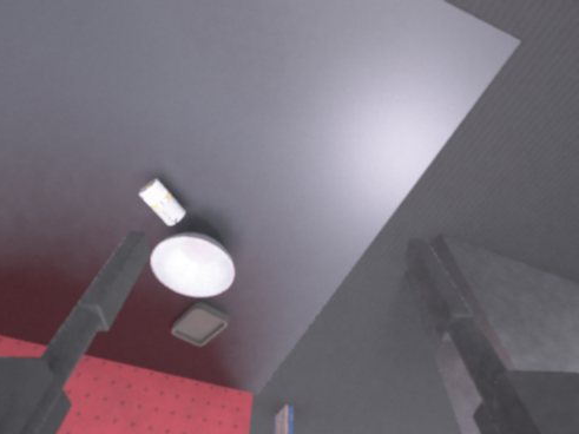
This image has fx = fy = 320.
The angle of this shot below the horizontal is 54°.
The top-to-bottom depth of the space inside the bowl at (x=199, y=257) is 1.4 inches.
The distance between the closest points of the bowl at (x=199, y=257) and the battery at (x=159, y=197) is 0.5 inches.
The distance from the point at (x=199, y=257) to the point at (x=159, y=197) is 4.5 inches.
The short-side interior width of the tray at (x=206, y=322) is 2.1 inches.
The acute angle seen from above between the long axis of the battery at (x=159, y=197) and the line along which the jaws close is 59°.
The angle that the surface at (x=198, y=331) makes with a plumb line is 89°.
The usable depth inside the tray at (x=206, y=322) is 0.3 inches.
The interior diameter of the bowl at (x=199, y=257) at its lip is 4.0 inches.
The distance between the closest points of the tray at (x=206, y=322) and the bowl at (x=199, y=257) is 2.5 inches.
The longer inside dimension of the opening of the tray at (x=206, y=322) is 3.2 inches.
